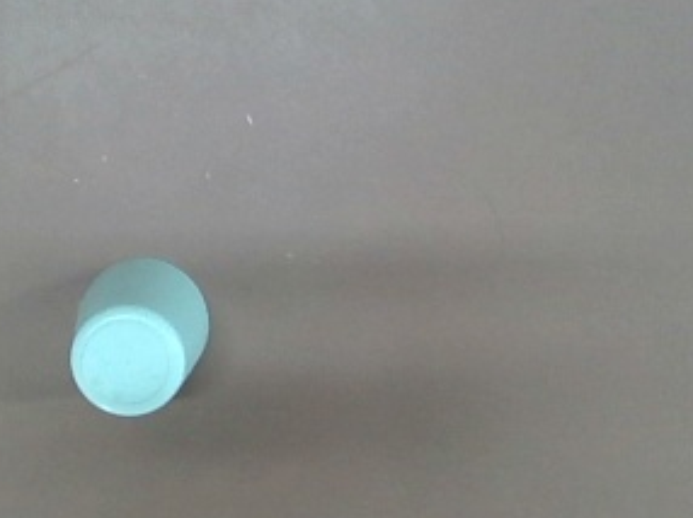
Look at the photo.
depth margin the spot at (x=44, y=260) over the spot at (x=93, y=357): 7.3cm
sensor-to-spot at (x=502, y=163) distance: 54.1cm
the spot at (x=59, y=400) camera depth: 53.5cm
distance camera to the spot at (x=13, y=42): 49.8cm
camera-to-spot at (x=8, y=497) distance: 54.1cm
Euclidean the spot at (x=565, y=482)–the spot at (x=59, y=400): 30.5cm
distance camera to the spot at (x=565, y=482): 57.9cm
